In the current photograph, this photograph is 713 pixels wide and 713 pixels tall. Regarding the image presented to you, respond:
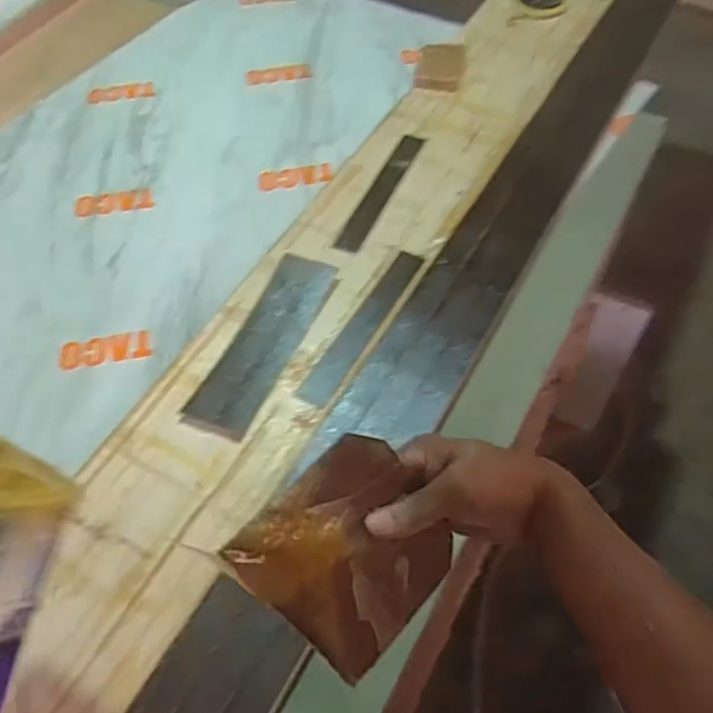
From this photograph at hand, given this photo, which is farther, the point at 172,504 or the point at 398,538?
the point at 172,504

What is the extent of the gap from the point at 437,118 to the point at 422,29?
0.272 meters

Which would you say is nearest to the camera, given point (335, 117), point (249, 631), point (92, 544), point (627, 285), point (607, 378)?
point (249, 631)

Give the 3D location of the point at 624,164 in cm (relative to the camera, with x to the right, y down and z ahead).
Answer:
(39.7, -28.4, 99.3)

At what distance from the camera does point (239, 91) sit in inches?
47.24

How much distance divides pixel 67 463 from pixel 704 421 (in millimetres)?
1460

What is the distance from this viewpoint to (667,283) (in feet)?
6.285

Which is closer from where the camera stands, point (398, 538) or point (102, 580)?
point (398, 538)

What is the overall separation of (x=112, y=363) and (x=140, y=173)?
0.354 m

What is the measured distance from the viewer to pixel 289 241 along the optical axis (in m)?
0.905

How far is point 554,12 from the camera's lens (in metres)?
1.243

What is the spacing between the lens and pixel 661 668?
0.384 metres

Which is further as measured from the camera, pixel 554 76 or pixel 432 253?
pixel 554 76

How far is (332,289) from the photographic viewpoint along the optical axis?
859mm

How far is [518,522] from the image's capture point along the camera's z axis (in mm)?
450

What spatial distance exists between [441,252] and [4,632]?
64.2cm

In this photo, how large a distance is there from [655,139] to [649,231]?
999mm

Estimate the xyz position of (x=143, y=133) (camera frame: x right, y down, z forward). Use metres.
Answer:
(-0.344, -0.361, 1.087)

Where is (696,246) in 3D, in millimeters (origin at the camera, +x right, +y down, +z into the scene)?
(944, -304, 1866)

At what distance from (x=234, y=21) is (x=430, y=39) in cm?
39.2

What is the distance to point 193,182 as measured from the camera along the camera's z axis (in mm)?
1013

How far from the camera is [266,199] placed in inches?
38.90

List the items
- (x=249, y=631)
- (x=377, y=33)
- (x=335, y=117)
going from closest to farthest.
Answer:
1. (x=249, y=631)
2. (x=335, y=117)
3. (x=377, y=33)
